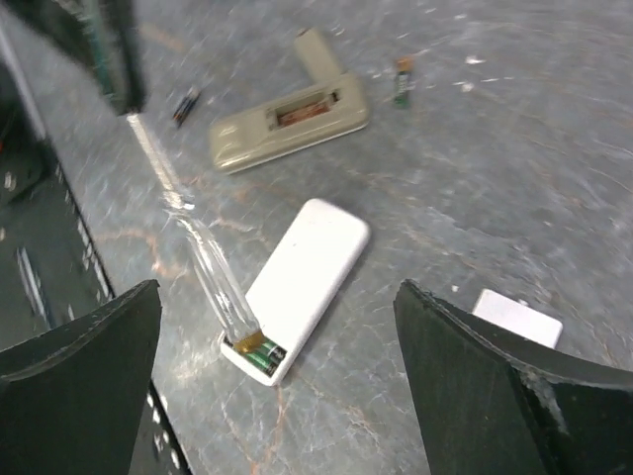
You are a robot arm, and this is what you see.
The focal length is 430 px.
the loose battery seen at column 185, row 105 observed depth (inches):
15
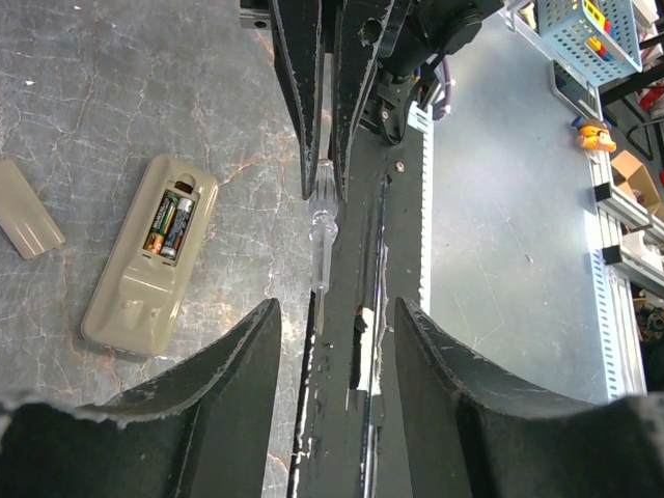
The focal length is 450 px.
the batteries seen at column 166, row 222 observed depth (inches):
12
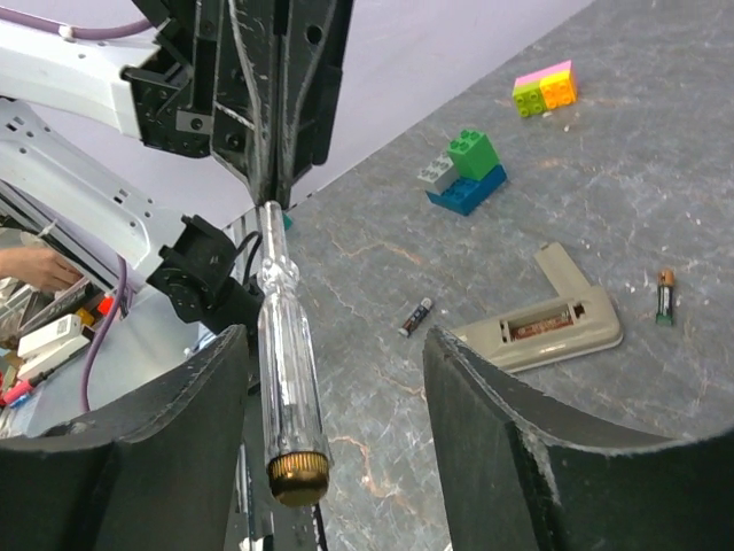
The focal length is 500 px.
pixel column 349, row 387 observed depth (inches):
18
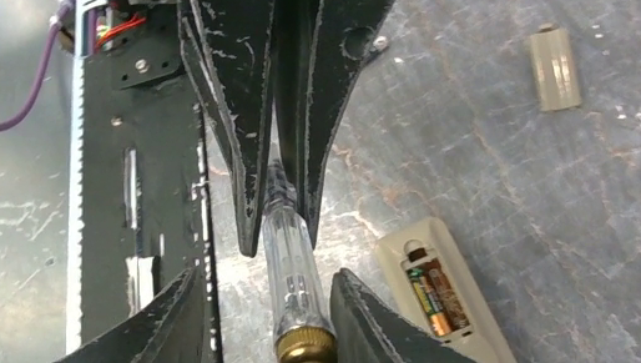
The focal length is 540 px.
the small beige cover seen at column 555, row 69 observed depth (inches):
15
